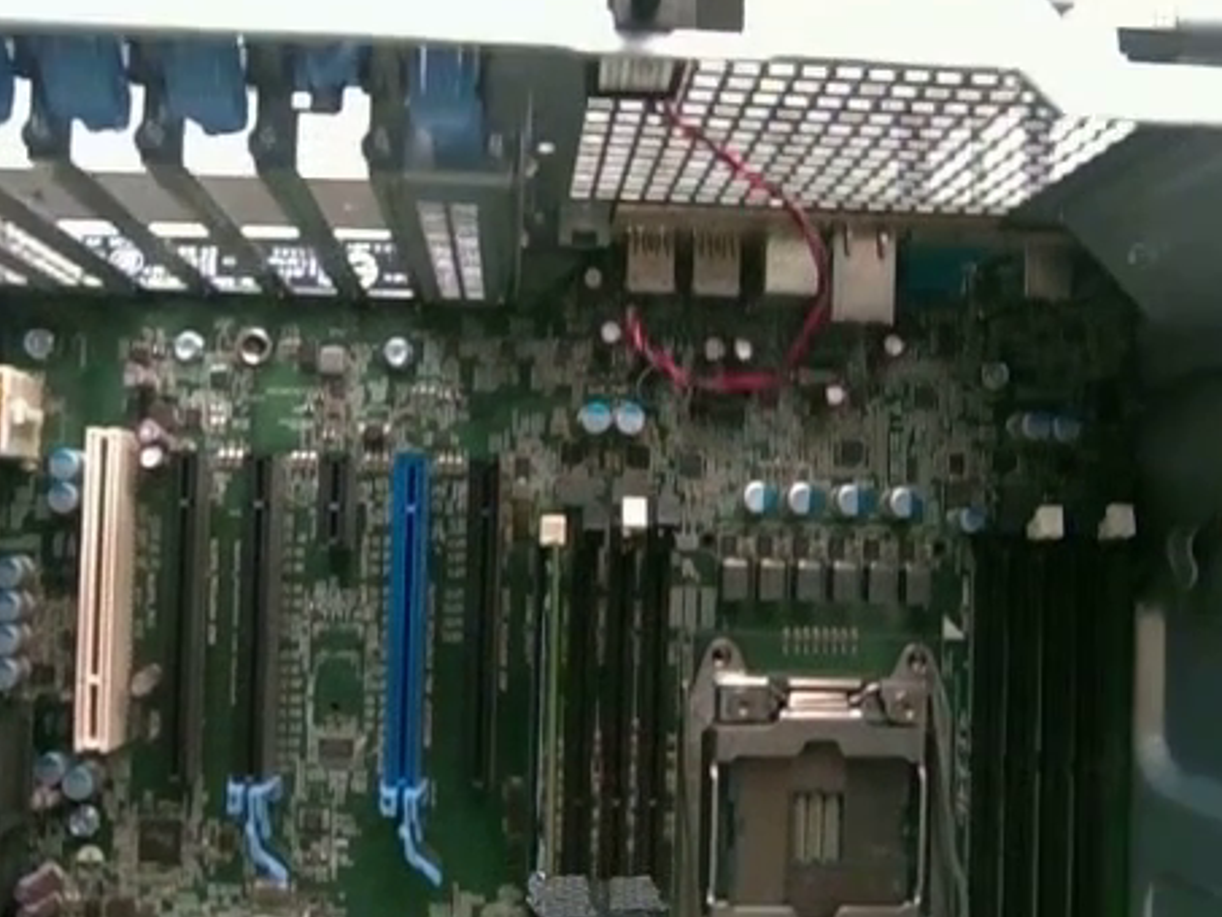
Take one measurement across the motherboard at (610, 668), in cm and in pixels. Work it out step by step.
Physical size ≈ 27.4 cm
Endpoints: (8, 709), (982, 644)
Apparent size = √((982 - 8)² + (709 - 644)²) = 976 px
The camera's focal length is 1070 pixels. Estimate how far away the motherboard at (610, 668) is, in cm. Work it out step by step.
Depth = focal length · physical size / apparent size = 1070 · 27.4 / 976 = 30.0 cm
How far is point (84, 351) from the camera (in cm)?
29.7
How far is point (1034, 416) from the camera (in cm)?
30.1
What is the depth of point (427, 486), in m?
0.295
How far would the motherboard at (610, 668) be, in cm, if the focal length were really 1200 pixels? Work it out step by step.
Depth = focal length · physical size / apparent size = 1200 · 27.4 / 976 = 33.7 cm
